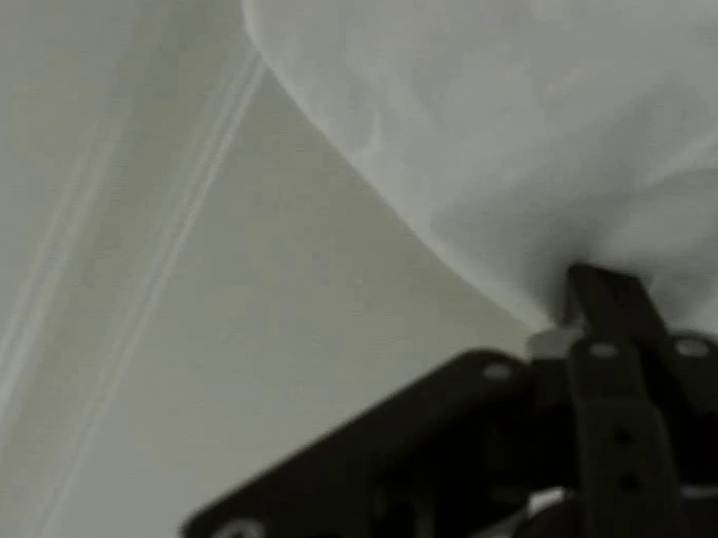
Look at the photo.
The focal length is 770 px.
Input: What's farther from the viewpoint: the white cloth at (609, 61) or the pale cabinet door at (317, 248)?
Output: The pale cabinet door is further away.
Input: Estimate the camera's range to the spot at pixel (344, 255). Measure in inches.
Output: Around 7.5 in.
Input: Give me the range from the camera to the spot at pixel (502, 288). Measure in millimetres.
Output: 173 mm or so.
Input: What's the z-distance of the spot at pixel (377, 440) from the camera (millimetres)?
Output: Depth: 104 mm.
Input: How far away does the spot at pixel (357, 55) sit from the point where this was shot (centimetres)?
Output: Somewhere near 17.2 cm.
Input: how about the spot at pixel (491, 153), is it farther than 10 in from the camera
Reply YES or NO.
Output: NO
